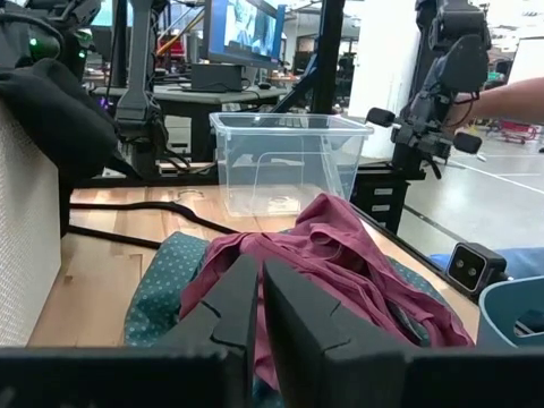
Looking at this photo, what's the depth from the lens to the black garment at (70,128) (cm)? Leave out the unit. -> 28.2
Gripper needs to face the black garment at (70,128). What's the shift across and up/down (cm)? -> 13.1 to the left, 1.6 up
